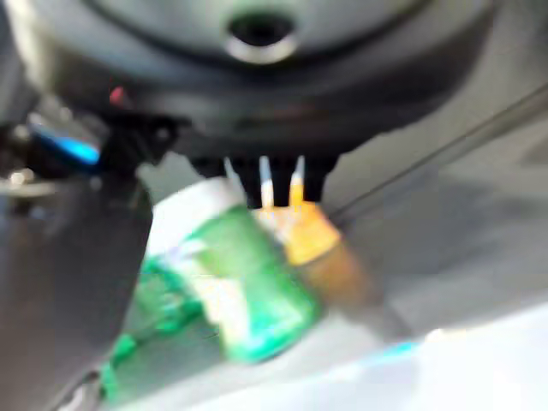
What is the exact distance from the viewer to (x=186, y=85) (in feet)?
0.17

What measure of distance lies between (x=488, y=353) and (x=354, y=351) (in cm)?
3.9

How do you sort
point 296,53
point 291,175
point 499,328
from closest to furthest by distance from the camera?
point 296,53
point 499,328
point 291,175

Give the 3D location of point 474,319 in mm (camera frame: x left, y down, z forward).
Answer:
(-57, 29, 72)

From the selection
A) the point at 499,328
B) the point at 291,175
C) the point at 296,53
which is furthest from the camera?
the point at 291,175

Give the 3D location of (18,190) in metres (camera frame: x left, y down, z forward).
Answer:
(0.052, -0.005, 0.052)

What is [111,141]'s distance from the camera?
0.07m

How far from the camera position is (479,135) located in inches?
9.81

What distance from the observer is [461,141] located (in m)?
0.26

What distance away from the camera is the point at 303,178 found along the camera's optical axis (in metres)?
0.12

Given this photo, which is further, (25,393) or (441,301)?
(441,301)

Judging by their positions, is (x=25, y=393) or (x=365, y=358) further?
(x=365, y=358)

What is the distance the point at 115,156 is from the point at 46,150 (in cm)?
1.4

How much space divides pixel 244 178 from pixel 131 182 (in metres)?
0.05

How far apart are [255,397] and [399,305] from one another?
6.6 centimetres

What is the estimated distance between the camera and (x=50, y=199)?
0.179 ft

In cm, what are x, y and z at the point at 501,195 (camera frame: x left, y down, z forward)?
(-10.7, -0.9, 12.1)

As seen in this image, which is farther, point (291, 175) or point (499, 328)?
point (291, 175)

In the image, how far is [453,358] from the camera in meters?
0.07

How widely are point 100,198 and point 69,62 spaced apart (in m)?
0.03

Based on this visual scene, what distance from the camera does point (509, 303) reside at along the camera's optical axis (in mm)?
69

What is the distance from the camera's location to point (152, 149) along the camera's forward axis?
72mm

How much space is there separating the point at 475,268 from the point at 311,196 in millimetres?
69
